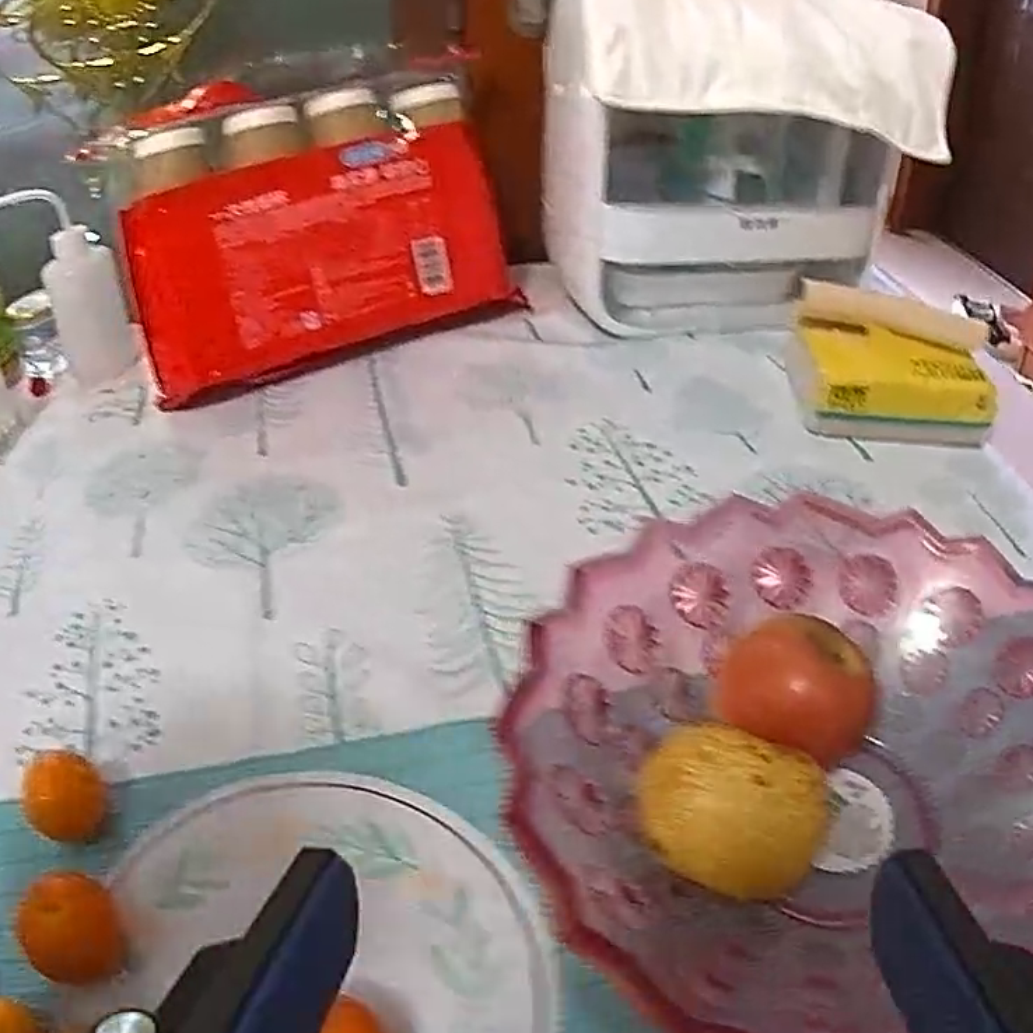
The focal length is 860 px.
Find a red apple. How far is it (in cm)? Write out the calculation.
Pixel: (797, 687)
Edge pixels: (725, 650), (872, 716)
Span in pixels = sqrt((872 - 725)^2 + (716 - 650)^2) = 161 px
True span: about 6.7 cm
Depth = focal length * true span / span in pixels = 860 * 6.7 / 161 = 35.8 cm
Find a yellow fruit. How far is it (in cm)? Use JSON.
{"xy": [734, 811], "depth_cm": 28.7}
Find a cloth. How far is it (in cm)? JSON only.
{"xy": [763, 38], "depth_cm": 48.0}
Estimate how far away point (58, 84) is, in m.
0.513
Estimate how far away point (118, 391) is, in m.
0.583
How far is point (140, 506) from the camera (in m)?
0.486
